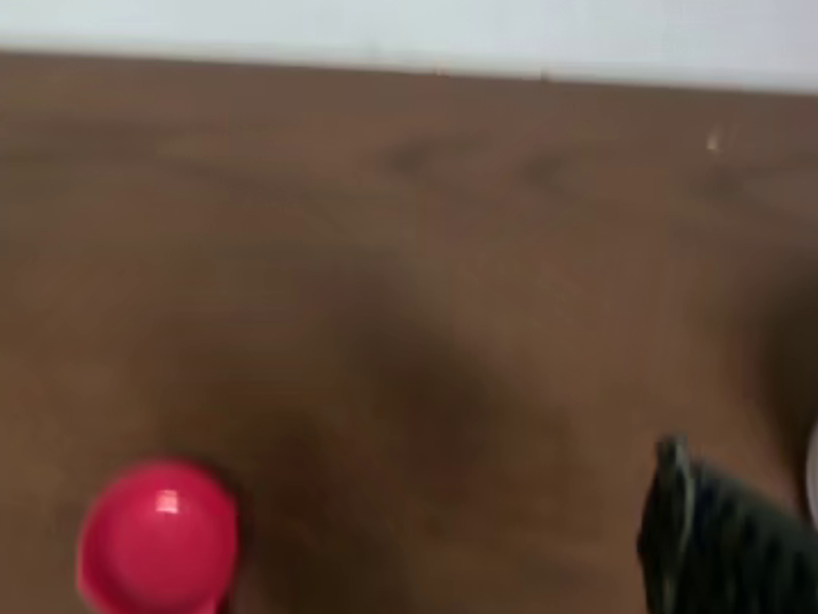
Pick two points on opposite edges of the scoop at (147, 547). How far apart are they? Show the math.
True size ≈ 6.5 cm
Edge pixels: (81, 535), (234, 563)
Apparent size = √((234 − 81)² + (563 − 535)²) = 156 px
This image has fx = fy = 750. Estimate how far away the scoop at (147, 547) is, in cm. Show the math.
Depth = focal length × true size / apparent size = 750 × 6.5 / 156 = 31.2 cm
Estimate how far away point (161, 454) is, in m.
0.360
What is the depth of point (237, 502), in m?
0.343
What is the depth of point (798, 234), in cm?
43.4
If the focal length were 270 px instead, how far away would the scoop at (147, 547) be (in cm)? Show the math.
Depth = focal length × true size / apparent size = 270 × 6.5 / 156 = 11.2 cm
